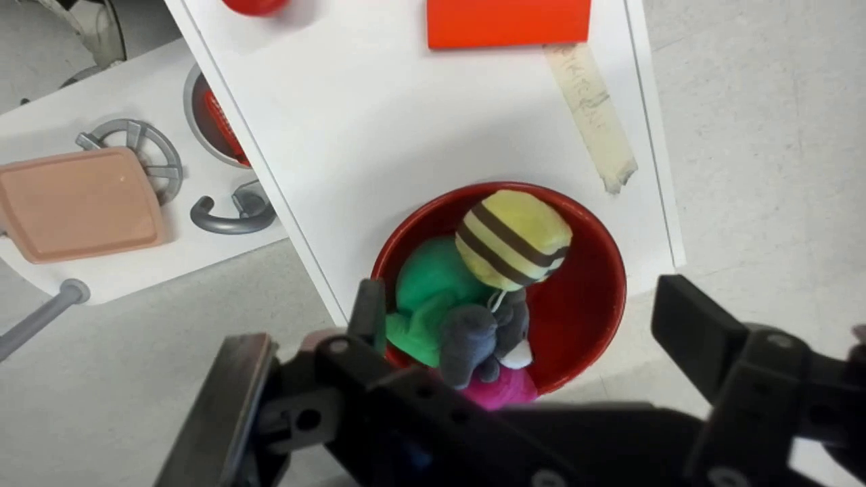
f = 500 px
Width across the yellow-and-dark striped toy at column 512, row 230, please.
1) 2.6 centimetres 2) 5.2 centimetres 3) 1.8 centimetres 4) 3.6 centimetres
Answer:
2
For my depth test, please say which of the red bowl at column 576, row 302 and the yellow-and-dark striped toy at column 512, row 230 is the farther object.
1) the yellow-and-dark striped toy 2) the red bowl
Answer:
2
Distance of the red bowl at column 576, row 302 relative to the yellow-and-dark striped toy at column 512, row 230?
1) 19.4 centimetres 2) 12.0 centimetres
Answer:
2
